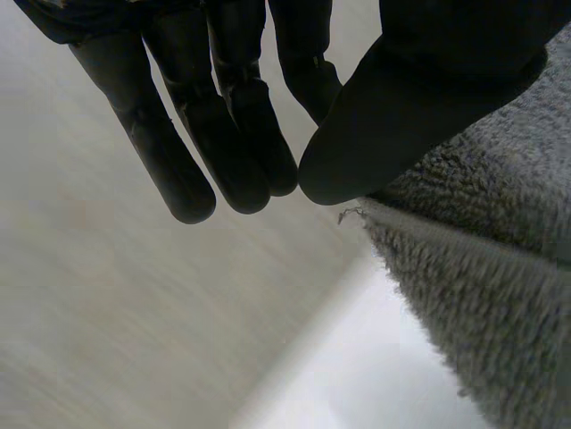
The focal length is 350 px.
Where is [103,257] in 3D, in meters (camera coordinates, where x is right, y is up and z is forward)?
(-0.261, -0.058, 0.499)

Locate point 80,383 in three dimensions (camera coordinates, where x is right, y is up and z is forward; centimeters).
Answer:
(-29.0, -23.4, 48.9)

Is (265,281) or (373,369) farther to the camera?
(265,281)

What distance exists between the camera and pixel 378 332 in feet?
1.63

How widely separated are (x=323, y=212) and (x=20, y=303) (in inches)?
18.01

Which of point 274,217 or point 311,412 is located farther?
point 274,217

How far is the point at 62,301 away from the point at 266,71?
0.46 m

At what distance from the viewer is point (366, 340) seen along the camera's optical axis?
1.657ft

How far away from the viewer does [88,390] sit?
0.49 meters

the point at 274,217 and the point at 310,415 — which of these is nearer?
the point at 310,415

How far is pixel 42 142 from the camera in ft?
1.58

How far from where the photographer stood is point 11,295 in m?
0.47

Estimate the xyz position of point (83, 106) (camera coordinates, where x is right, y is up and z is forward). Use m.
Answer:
(-0.289, 0.158, 0.495)

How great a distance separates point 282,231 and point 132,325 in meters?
0.26

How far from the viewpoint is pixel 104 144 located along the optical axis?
502mm

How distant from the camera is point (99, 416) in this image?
0.49 meters

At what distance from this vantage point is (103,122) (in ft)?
1.65

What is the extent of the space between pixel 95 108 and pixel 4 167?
0.465ft

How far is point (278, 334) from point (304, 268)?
11.4cm

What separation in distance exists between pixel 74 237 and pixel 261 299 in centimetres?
28.8

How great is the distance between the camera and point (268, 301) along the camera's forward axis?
1.847ft
